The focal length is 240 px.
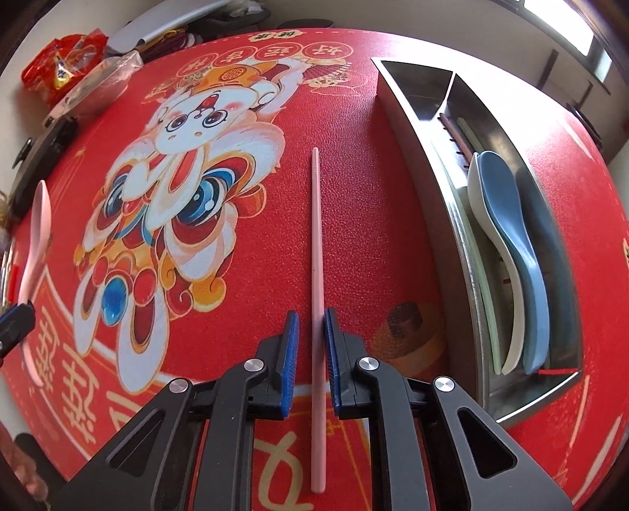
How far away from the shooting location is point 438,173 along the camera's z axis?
0.353ft

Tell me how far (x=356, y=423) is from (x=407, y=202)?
0.138m

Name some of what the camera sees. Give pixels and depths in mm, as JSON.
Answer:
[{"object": "tabletop", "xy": [374, 235], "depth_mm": 142}, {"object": "chopstick", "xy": [316, 235], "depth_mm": 143}]

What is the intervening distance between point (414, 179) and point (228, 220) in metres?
0.129

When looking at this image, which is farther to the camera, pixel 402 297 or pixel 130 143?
pixel 130 143

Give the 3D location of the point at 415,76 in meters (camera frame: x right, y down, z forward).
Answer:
(0.102, -0.178, 0.167)

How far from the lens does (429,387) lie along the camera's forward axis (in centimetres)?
6.7

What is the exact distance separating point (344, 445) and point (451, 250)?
11.6 centimetres

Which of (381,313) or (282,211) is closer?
(381,313)

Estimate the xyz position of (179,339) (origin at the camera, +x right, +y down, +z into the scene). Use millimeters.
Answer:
(-80, 48, 128)

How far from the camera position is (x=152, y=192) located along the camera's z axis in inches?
6.73

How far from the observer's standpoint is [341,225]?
0.477ft

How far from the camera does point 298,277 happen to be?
136 mm

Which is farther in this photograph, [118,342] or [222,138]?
[222,138]

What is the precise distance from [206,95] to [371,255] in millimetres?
260

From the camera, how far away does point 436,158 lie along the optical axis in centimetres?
11.1

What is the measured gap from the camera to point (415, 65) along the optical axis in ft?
0.515

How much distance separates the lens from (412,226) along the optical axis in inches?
5.59
